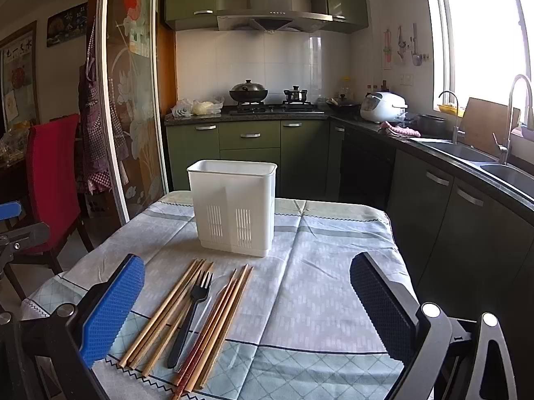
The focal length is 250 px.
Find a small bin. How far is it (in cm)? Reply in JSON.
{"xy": [233, 196], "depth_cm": 39.9}
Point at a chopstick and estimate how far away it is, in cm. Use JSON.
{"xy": [192, 268], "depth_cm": 41.2}
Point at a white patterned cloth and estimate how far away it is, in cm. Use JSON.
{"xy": [303, 369], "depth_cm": 22.7}
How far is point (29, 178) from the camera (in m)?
0.75
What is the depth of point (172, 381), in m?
0.21
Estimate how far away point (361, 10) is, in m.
1.62
